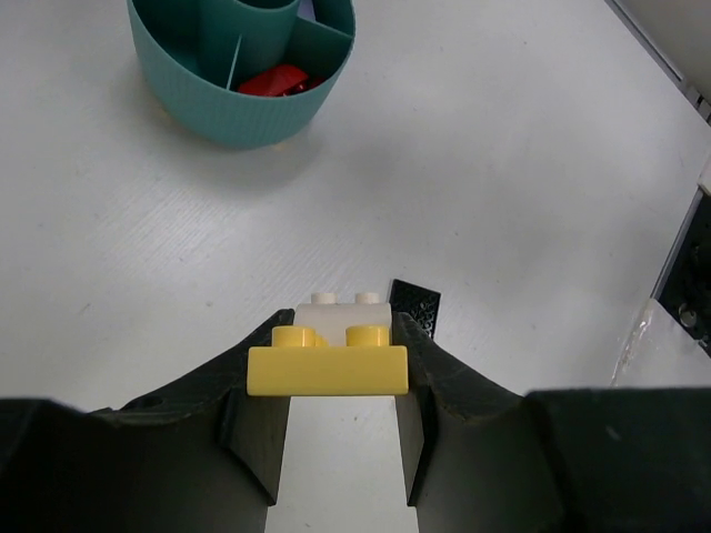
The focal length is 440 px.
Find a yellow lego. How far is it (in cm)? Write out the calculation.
Position in the image: (300, 365)
Opposite edges: (249, 361), (406, 360)
Span in pixels = √((406 - 249)² + (361 - 360)²) = 157 px
Real span ≈ 3.2 cm
Distance = focal length × real span / span in pixels = 440 × 3.2 / 157 = 9.0 cm
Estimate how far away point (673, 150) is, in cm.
58.2
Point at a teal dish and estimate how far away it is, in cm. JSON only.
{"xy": [198, 47], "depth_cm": 31.4}
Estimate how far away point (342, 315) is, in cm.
12.7
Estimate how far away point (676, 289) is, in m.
0.52
